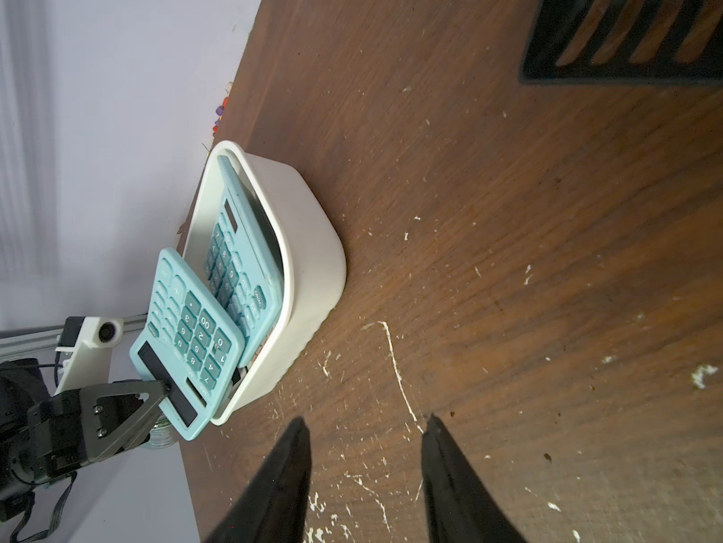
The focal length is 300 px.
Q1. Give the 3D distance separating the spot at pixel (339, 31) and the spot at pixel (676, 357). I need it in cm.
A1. 27.5

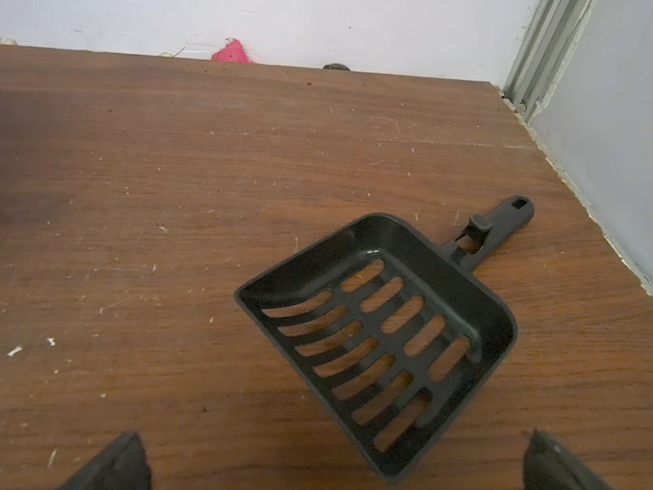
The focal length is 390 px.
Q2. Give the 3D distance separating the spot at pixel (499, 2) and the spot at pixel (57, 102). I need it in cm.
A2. 41.4

